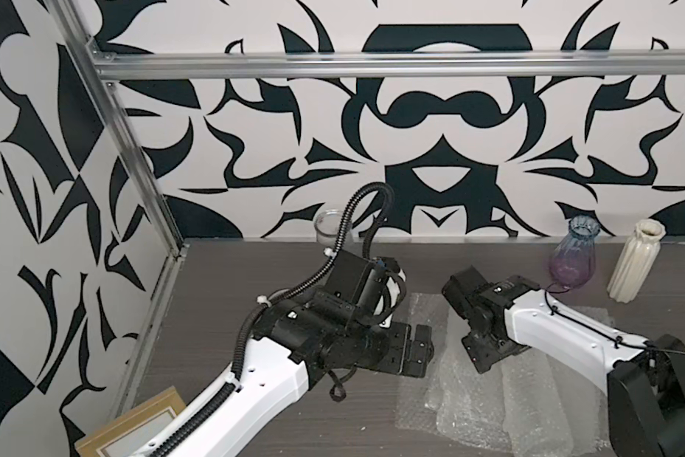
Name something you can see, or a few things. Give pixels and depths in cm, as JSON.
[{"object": "white ribbed ceramic vase", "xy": [640, 254], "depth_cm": 101.8}, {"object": "purple blue glass vase", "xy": [576, 254], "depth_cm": 107.3}, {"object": "left bubble-wrapped roll", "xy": [531, 424], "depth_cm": 86.5}]
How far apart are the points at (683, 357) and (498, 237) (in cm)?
74.0
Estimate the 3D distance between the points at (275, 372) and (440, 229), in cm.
79.8
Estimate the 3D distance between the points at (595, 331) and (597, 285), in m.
0.543
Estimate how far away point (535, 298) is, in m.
0.712
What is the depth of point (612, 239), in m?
1.264
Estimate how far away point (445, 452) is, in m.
0.928
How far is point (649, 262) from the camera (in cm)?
103.2
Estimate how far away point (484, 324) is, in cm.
73.4
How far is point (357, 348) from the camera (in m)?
0.596
